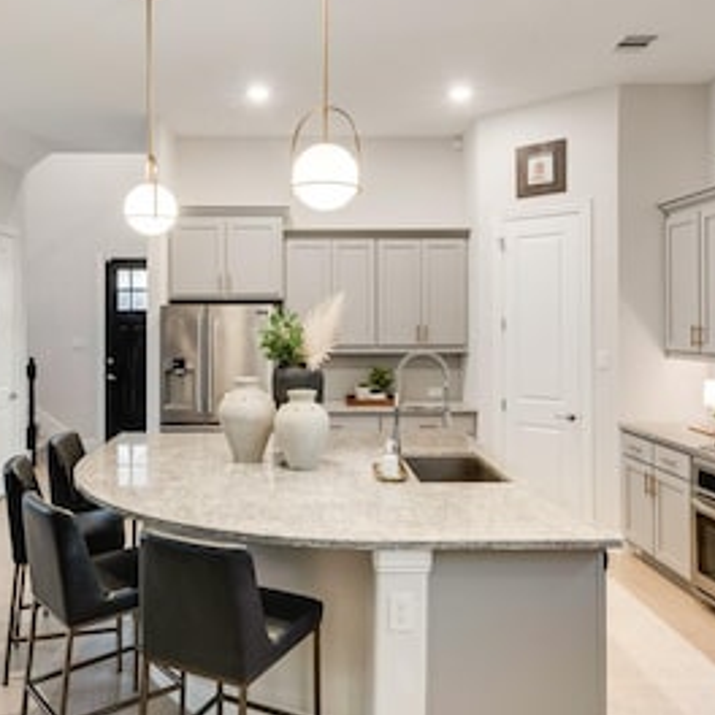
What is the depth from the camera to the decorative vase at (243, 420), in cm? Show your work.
Opposite edges: (253, 376), (238, 463)
Actual span across the view ≈ 36.8 cm
Span in pixels = √((253 - 238)² + (463 - 376)²) = 88 px
Focal length ≈ 850 px
Depth = focal length · actual span / span in pixels = 850 · 36.8 / 88 = 355.5 cm
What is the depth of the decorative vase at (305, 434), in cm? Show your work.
Opposite edges: (301, 388), (301, 470)
Actual span across the view ≈ 32.5 cm
Span in pixels = 470 - 388 = 82 px
Depth = focal length · actual span / span in pixels = 850 · 32.5 / 82 = 336.9 cm
